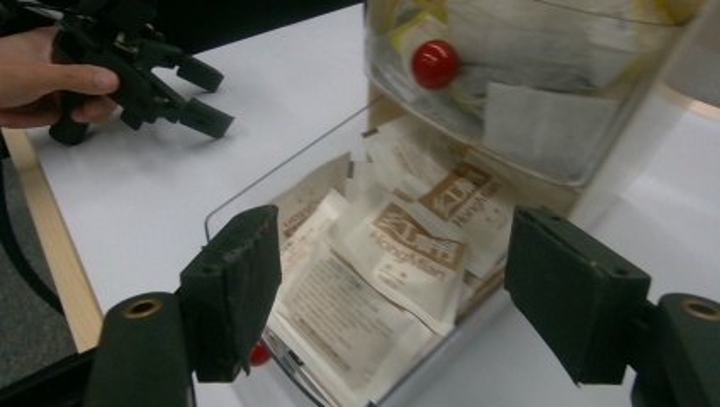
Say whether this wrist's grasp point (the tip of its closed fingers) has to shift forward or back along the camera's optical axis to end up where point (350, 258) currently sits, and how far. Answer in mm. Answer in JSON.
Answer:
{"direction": "forward", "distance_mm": 50}

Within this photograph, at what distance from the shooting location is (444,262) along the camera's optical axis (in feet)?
0.532

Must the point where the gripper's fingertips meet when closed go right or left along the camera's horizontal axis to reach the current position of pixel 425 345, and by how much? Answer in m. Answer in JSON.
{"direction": "right", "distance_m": 0.018}

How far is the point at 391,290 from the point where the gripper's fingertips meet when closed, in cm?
5.2

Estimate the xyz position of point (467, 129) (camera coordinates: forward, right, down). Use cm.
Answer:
(14.6, 4.3, -2.9)

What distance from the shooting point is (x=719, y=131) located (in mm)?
331

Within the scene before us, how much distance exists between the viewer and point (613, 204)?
0.270 metres

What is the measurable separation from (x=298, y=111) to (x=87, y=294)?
0.732ft

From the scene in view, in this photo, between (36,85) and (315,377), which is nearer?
(315,377)

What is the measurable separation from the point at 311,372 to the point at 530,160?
12.4 centimetres

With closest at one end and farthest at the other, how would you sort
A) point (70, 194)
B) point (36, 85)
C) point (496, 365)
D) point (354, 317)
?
1. point (354, 317)
2. point (496, 365)
3. point (36, 85)
4. point (70, 194)

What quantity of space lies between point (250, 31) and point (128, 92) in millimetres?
270

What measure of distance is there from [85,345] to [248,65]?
0.320m

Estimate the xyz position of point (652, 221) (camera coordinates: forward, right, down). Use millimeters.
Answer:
(259, 208, 13)

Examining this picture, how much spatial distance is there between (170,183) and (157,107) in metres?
0.058

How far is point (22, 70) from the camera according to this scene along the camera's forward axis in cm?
24.7

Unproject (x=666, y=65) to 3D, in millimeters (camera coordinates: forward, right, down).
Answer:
(98, 83, -37)

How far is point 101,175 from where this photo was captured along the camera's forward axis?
292mm

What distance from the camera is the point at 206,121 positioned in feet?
1.003

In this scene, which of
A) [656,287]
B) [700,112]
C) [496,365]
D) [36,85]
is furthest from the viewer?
[700,112]

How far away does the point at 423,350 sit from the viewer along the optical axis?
5.99 inches

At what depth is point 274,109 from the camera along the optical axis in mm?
356

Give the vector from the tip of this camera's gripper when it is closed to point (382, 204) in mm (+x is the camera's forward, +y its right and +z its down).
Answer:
(68, 3, -6)

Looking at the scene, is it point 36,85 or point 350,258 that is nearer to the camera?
point 350,258

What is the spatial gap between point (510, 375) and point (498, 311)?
0.116 ft

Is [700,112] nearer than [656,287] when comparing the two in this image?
No

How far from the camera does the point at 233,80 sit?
394mm
